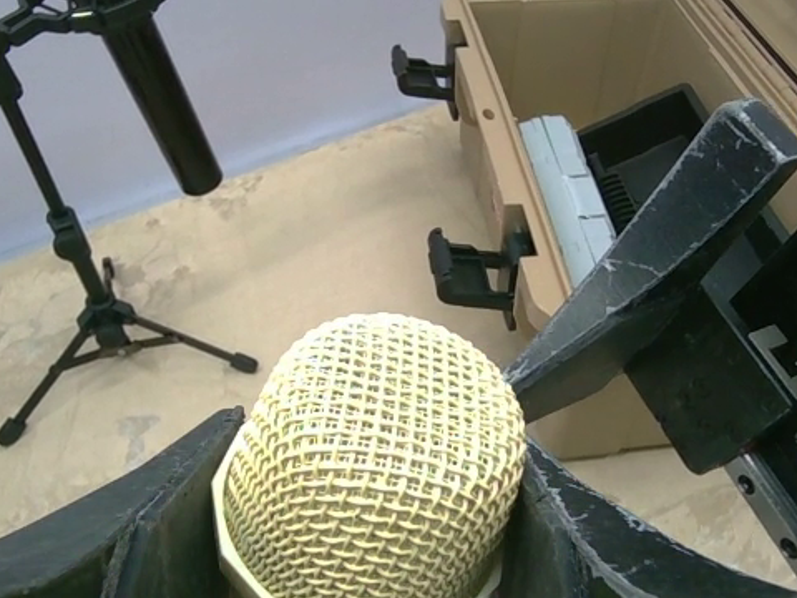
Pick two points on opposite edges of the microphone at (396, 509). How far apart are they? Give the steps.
Actual span ~ 4.6 cm
Edge pixels: (215, 509), (510, 509)
Apparent span = 510 - 215 = 295 px
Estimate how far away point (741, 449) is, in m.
0.199
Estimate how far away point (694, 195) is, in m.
0.167
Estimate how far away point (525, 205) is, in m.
0.471
